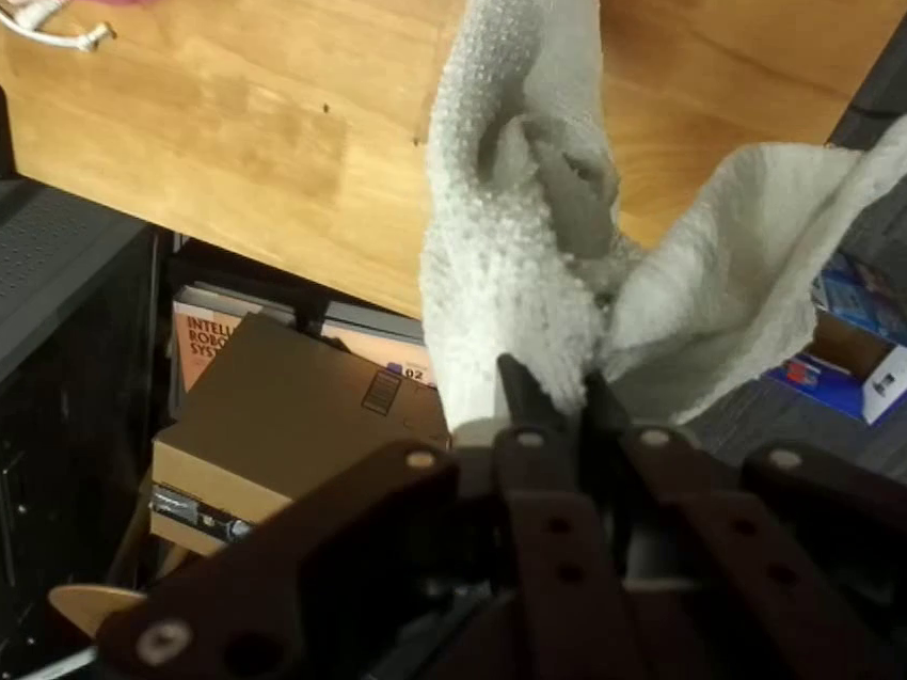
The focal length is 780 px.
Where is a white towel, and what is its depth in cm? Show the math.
Location: (681, 315)
Endpoints: (428, 143), (811, 331)
Size in pixels = √((811 − 428)² + (331 − 143)²) = 427 px
True size ≈ 9.5 cm
Depth = focal length × true size / size in pixels = 780 × 9.5 / 427 = 17.4 cm
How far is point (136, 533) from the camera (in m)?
1.46
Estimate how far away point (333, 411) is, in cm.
104.3
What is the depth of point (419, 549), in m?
0.12
